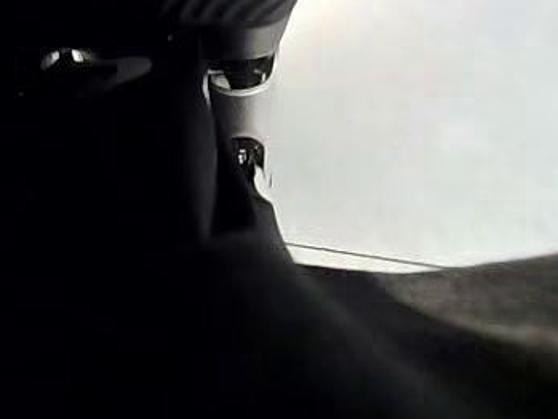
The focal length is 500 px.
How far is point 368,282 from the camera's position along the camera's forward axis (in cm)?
7.3

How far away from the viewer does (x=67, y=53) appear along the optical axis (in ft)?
0.254

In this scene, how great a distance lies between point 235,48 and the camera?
0.074 m

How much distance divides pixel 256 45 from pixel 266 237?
3.4 centimetres

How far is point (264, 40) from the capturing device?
0.252ft

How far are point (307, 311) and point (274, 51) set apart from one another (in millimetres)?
50

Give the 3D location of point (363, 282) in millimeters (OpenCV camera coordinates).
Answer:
(11, 10, 72)

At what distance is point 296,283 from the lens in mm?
50

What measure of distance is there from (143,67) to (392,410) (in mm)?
60

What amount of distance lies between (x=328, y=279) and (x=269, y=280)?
15 mm

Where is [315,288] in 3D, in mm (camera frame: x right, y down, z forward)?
(4, 8, 52)

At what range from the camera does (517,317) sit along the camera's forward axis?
6.7cm

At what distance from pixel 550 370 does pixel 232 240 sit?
39 mm

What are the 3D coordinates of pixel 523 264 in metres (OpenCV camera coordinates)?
(0.036, 0.009, 0.083)

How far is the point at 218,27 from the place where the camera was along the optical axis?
0.222ft

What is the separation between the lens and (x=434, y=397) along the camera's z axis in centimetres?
4.8

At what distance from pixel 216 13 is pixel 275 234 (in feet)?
0.093

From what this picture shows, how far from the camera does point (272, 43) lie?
0.260 feet
